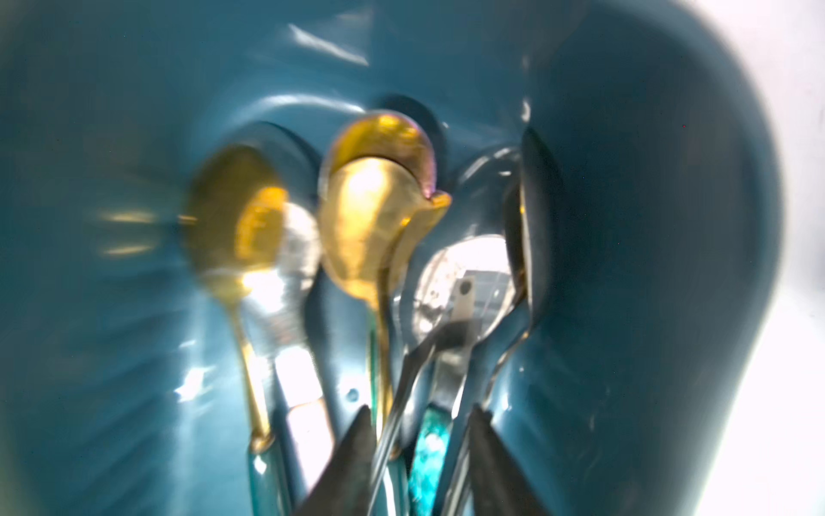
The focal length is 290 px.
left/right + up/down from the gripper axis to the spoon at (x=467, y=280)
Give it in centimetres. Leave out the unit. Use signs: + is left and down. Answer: -1.8, -3.9
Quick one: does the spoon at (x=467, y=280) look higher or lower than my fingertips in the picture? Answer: higher
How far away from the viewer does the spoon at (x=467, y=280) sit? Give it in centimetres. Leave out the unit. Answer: 9.6
